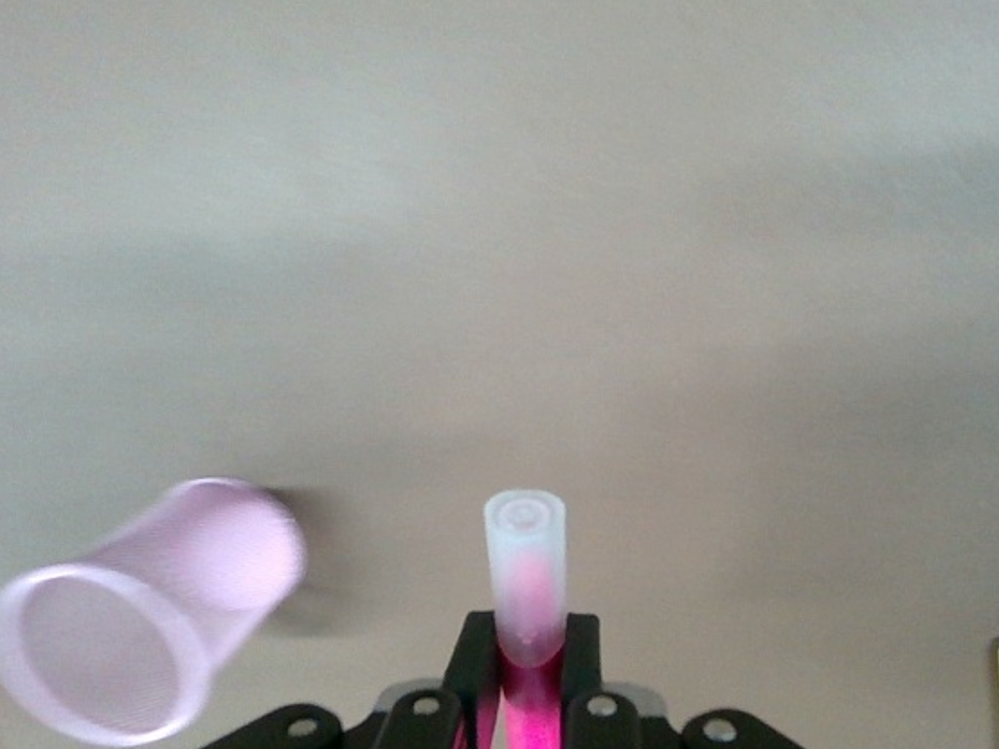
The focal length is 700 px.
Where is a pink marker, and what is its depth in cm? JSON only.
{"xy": [522, 519], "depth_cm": 13.7}
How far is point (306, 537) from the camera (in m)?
0.38
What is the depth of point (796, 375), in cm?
32.3
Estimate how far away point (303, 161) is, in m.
0.31
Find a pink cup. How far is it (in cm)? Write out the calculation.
Location: (114, 640)
Edges: (111, 536), (204, 701)
Apparent span = sqrt((204 - 111)**2 + (701 - 536)**2) = 189 px
Actual span ~ 8.4 cm
Distance = focal length * actual span / apparent span = 700 * 8.4 / 189 = 31.1 cm
